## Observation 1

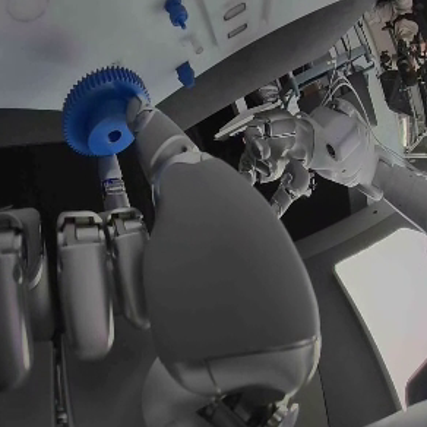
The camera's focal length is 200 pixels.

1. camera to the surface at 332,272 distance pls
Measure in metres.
2.260
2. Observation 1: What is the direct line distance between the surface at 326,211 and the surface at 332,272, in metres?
1.073
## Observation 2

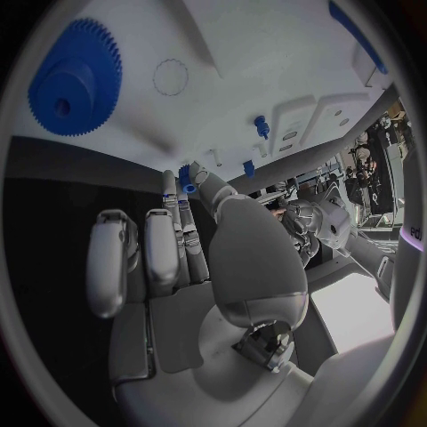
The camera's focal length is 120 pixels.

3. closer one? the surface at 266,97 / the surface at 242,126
surface at 266,97
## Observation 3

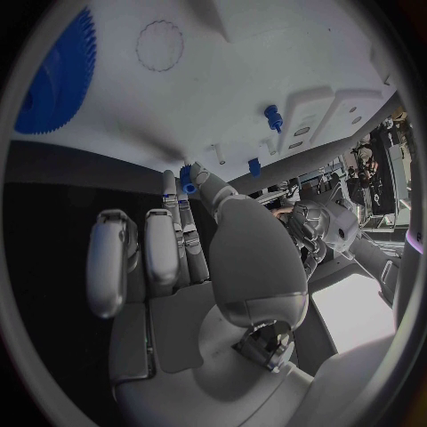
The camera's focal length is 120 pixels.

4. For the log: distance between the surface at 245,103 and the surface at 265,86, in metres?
0.020
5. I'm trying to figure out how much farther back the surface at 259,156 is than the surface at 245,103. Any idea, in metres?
0.102
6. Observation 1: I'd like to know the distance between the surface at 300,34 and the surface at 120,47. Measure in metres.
0.329
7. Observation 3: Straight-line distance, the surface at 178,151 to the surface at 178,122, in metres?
0.036
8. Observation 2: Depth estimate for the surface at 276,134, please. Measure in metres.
0.133
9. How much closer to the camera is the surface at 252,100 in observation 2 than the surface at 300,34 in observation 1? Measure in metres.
0.205
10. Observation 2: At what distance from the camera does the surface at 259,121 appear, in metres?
0.110
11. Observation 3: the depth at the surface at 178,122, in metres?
0.083
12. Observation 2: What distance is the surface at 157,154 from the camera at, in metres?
0.120
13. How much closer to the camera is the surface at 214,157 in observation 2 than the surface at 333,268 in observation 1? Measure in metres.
2.145
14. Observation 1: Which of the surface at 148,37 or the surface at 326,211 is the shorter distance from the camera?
surface at 148,37
